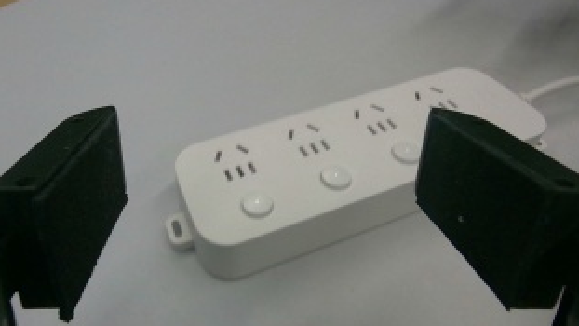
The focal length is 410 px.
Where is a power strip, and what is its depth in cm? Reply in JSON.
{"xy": [295, 183], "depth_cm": 20.0}
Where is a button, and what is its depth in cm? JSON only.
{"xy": [336, 177], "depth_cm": 20.0}
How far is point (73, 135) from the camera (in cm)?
9.1
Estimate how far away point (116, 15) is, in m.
0.395
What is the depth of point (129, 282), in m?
0.200
